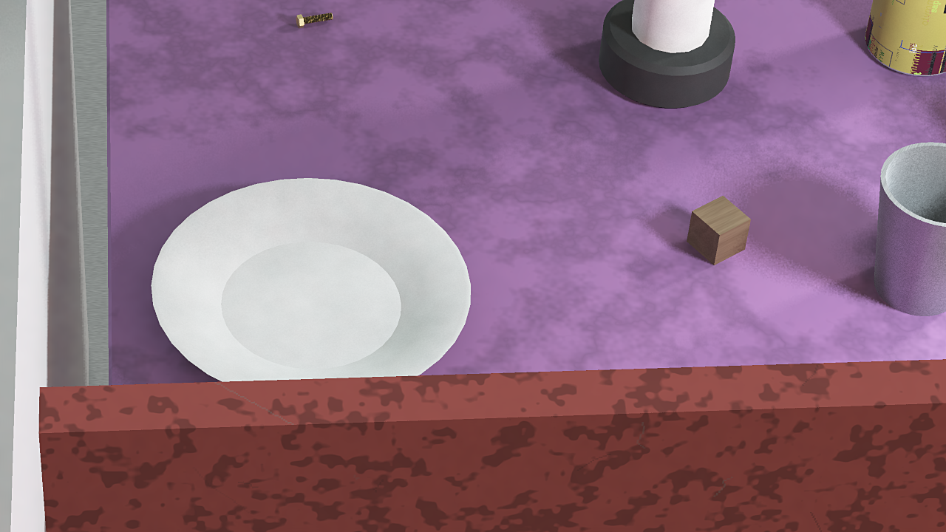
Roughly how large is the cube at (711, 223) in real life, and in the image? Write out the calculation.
Actual size ≈ 3.9 cm
Endpoints: (695, 209), (741, 250)
Apparent size = √((741 − 695)² + (250 − 209)²) = 62 px
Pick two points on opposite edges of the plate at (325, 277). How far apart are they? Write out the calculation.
Actual size ≈ 18.4 cm
Endpoints: (151, 283), (468, 273)
Apparent size = √((468 − 151)² + (283 − 273)²) = 317 px
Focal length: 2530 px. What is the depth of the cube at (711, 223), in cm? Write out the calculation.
Distance from the camera = focal length × actual size / apparent size = 2530 × 3.9 / 62 = 159.1 cm
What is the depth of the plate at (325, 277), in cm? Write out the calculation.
Distance from the camera = focal length × actual size / apparent size = 2530 × 18.4 / 317 = 146.9 cm
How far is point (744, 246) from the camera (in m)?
1.539
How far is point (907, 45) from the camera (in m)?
1.653
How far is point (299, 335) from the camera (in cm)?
145.7
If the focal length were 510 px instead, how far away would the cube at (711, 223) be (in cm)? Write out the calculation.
Distance from the camera = focal length × actual size / apparent size = 510 × 3.9 / 62 = 32.1 cm
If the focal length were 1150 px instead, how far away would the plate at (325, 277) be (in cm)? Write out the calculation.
Distance from the camera = focal length × actual size / apparent size = 1150 × 18.4 / 317 = 66.8 cm
